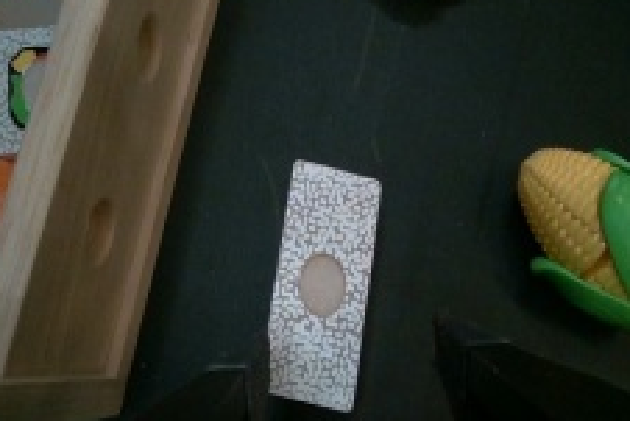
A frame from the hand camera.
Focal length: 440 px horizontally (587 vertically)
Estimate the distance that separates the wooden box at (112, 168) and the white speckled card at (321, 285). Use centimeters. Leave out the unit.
8.2

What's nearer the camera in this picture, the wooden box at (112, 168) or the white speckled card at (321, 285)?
wooden box

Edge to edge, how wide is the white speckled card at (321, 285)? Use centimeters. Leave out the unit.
3.6

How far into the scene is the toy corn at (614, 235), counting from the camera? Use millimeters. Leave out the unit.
165

